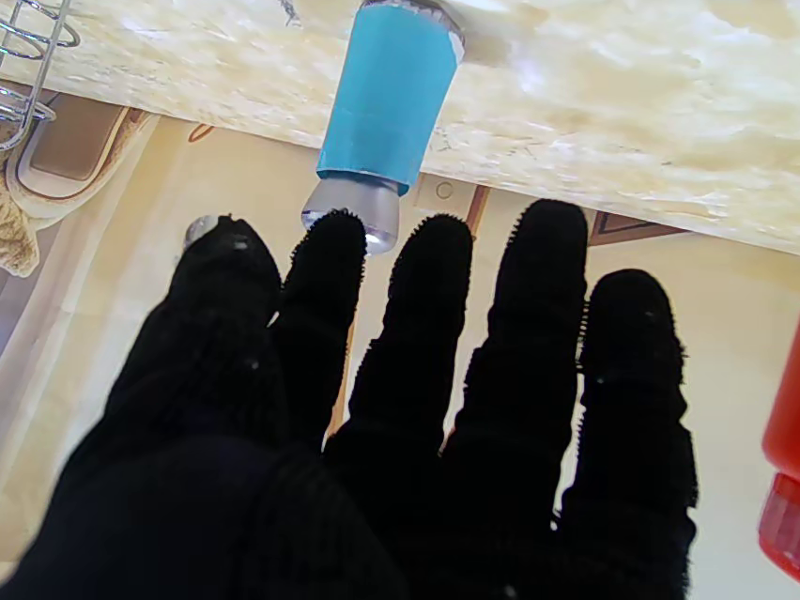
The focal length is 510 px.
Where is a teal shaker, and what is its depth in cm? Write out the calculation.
Location: (386, 112)
Endpoints: (333, 101), (430, 136)
Apparent span = sqrt((430 - 333)^2 + (136 - 101)^2) = 103 px
Actual span: about 3.8 cm
Depth = focal length * actual span / apparent span = 510 * 3.8 / 103 = 18.8 cm
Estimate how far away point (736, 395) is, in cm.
34.6
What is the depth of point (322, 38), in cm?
23.5
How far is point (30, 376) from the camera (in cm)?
49.3
